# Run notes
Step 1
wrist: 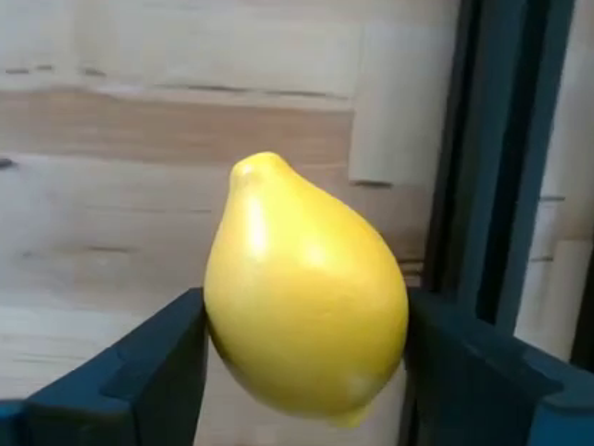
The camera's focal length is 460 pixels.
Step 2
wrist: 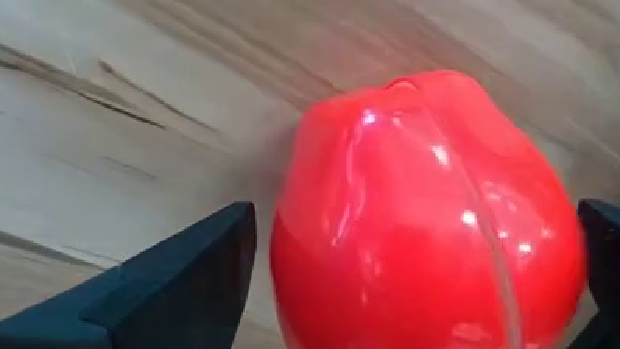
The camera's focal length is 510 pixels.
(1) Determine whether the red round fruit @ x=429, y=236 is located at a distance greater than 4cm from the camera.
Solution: Yes
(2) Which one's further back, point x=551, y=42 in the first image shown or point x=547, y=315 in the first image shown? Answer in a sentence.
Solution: When point x=551, y=42 in the first image shown and point x=547, y=315 in the first image shown are compared by camera distance, the farther is point x=547, y=315 in the first image shown.
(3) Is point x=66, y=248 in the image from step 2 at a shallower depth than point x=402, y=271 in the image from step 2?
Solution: No
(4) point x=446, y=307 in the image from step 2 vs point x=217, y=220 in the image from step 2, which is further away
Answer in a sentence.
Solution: Depth comparison of point x=446, y=307 in the image from step 2 and point x=217, y=220 in the image from step 2: the farther is point x=217, y=220 in the image from step 2.
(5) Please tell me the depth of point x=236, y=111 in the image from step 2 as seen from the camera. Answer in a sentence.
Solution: In camera coordinates, point x=236, y=111 in the image from step 2 has a depth of 11.0cm.
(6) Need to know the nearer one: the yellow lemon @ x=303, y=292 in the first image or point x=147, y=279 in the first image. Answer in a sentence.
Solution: Out of the yellow lemon @ x=303, y=292 in the first image and point x=147, y=279 in the first image, closest to the camera is the yellow lemon @ x=303, y=292 in the first image.
